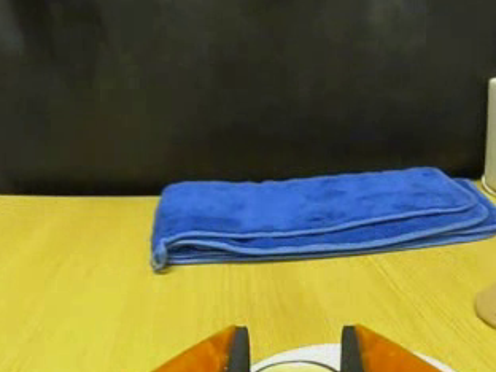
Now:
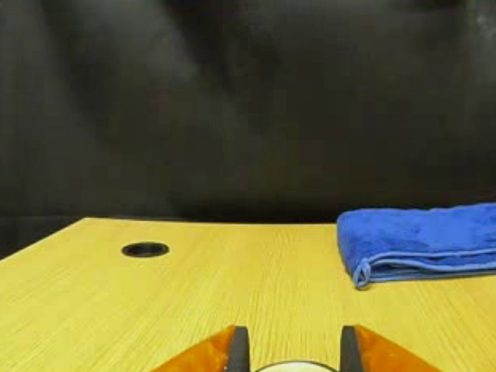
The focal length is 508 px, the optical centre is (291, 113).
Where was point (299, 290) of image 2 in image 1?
[96, 273]
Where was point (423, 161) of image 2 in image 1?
[257, 130]
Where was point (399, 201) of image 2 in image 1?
[230, 173]
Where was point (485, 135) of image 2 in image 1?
[326, 103]
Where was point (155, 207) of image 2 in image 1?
out of view
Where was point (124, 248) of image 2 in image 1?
out of view
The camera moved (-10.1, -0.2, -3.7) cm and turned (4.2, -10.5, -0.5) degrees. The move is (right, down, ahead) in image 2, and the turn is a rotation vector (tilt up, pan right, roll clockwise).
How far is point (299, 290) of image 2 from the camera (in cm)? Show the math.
Same point in image 1: (96, 273)
Lens distortion: too large to triangulate
Estimated depth ~ 43.4 cm
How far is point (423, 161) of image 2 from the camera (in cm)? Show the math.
Same point in image 1: (257, 130)
Lens distortion: too large to triangulate
Estimated depth ~ 64.4 cm
